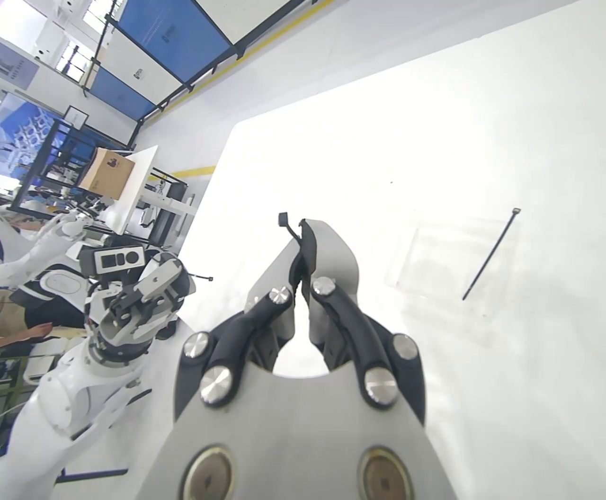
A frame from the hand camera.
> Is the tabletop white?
Yes, it's white.
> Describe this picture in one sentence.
A robot gripper with grey and black fingers reaches over a white table, with a thin black strip lying on a clear flat piece to the right and a white robot arm and workshop in the background on the left.
> Depth estimate for pixel (528, 116), please. Measure in centimeters. Number only.
24
> How far away from the viewer does the cardboard box at (107, 172) sit? Measure in centimeters. Number only.
138
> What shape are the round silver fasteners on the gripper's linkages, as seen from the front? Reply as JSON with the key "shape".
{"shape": "circle"}
